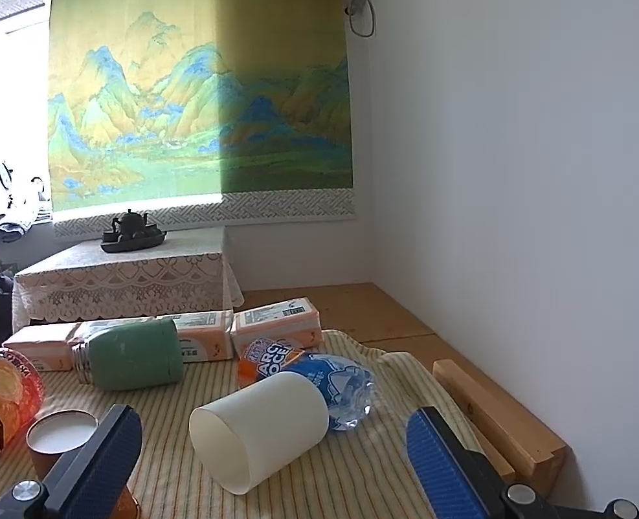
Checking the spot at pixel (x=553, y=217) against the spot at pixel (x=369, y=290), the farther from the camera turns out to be the spot at pixel (x=369, y=290).
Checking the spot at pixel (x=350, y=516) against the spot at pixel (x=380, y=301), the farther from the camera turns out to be the spot at pixel (x=380, y=301).
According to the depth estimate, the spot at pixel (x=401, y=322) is 4.8 ft from the camera.
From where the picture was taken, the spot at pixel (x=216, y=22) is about 5.2 ft away.
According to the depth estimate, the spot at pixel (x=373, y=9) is 5.1 ft from the camera.
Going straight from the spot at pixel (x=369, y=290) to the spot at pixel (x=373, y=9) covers 4.3 ft.
